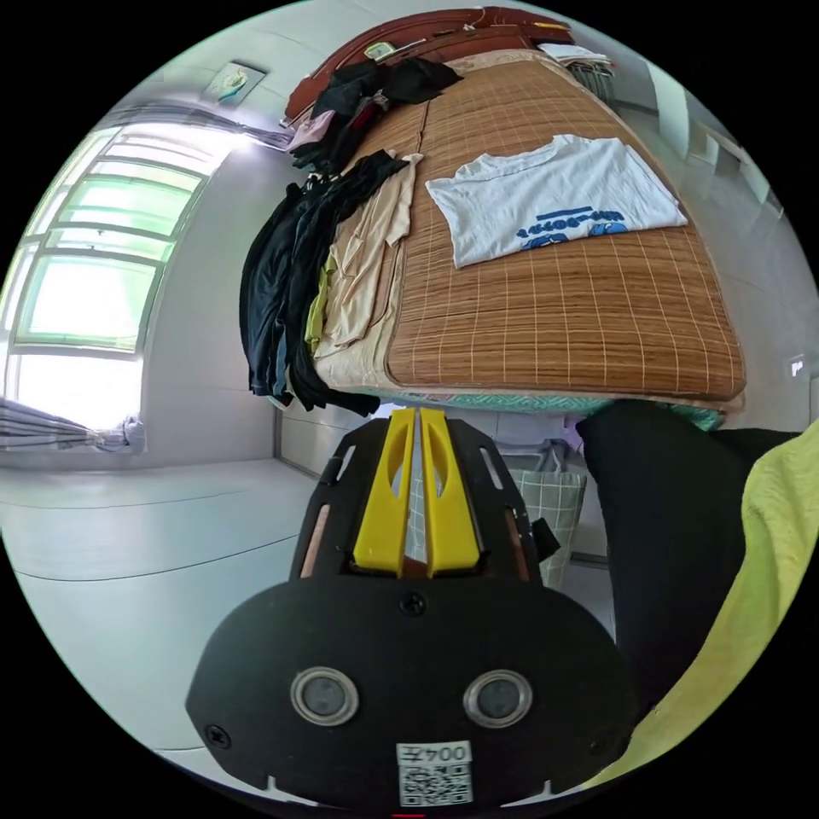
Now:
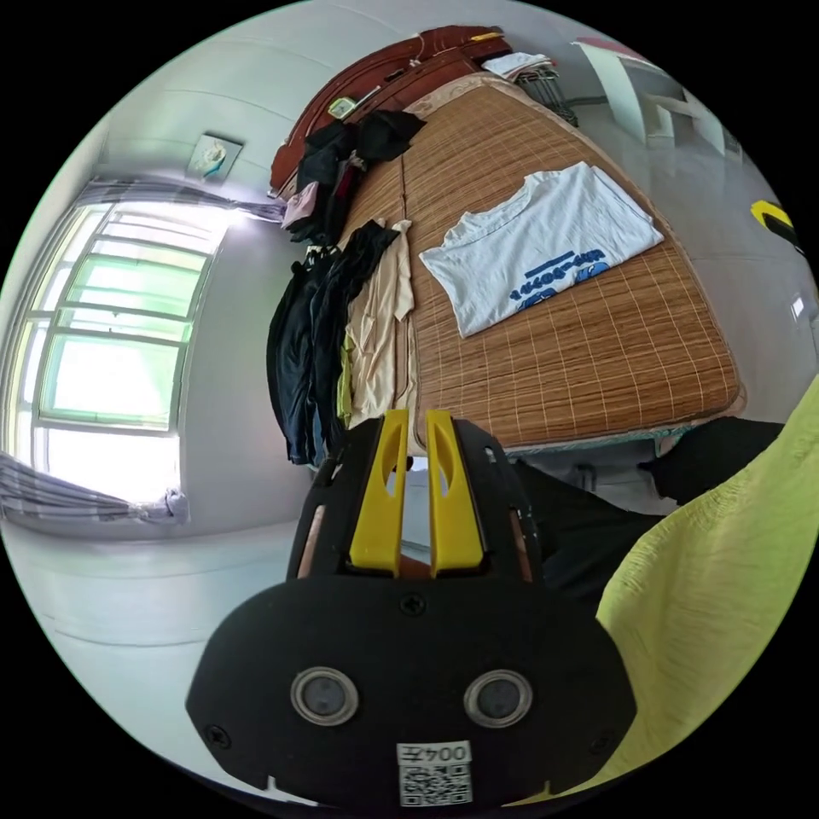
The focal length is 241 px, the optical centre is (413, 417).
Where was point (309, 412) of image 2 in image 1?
[275, 335]
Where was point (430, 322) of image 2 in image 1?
[423, 250]
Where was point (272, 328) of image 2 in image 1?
[253, 248]
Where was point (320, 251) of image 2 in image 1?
[321, 177]
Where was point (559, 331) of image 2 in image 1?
[564, 276]
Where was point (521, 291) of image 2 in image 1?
[529, 231]
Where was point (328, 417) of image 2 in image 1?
[294, 342]
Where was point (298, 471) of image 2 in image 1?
[258, 403]
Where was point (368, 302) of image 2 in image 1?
[359, 223]
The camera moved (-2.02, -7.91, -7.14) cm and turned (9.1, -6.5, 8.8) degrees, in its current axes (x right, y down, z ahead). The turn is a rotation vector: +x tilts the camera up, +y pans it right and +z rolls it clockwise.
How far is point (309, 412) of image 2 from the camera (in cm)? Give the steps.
Match in image 1: (275, 335)
Lens distortion: too large to triangulate
Depth by eye ~ 96.7 cm
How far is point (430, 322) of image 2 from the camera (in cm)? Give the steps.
Match in image 1: (423, 250)
Lens distortion: too large to triangulate
Depth by eye ~ 70.7 cm
